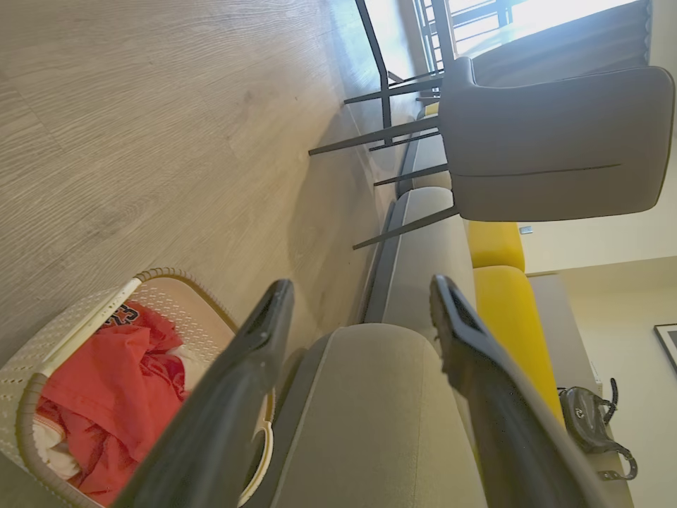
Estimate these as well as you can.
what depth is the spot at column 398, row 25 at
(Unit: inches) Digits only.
101.9
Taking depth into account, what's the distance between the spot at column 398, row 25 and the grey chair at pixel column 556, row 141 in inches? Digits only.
92.7
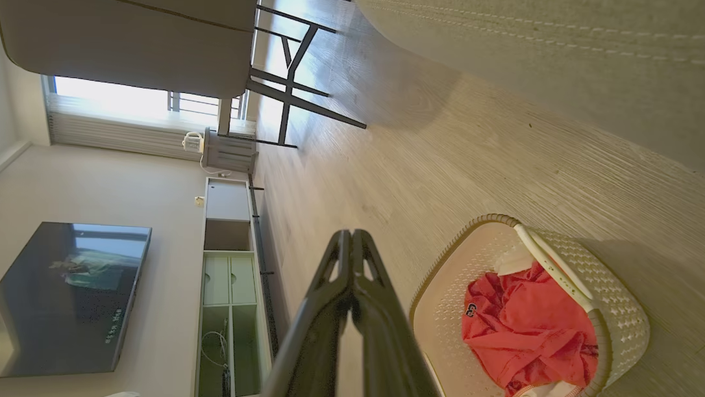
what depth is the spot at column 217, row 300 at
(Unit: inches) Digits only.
72.5
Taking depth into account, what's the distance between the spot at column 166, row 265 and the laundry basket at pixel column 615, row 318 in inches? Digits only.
101.0
